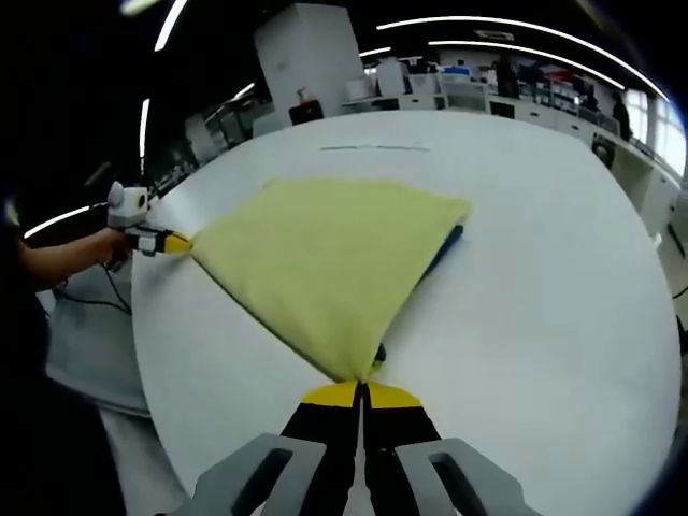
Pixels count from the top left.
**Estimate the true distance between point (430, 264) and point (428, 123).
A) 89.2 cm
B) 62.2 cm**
B) 62.2 cm

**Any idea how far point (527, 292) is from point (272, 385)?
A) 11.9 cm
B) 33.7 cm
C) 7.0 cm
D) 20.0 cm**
D) 20.0 cm

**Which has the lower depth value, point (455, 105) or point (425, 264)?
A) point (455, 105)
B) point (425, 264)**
B) point (425, 264)

